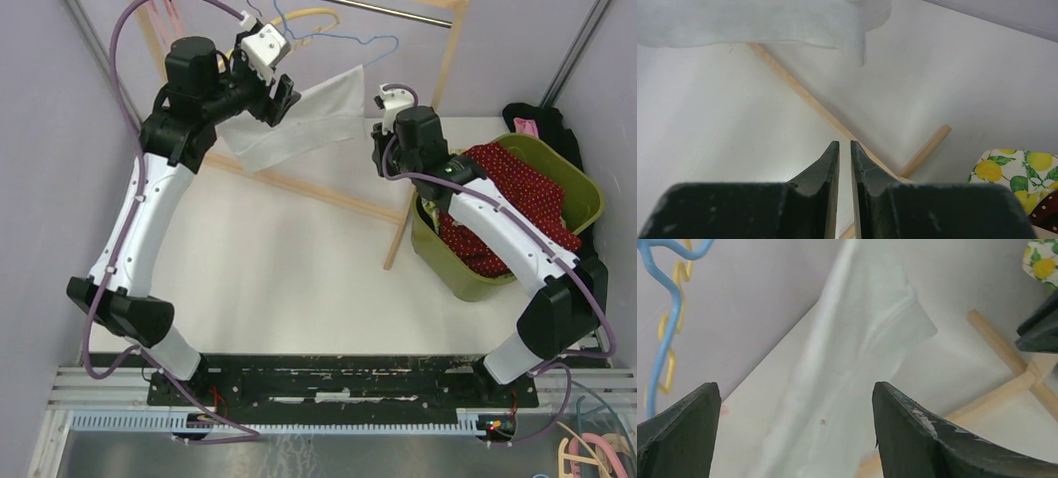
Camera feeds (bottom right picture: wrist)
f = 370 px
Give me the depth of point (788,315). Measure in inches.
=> ~25.9 inches.
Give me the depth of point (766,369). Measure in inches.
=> ~25.8 inches.
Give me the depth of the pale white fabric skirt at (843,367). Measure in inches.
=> ~11.5 inches.
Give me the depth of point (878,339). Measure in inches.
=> ~12.5 inches.
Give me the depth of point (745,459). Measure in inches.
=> ~23.2 inches.
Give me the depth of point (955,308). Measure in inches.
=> ~24.9 inches.
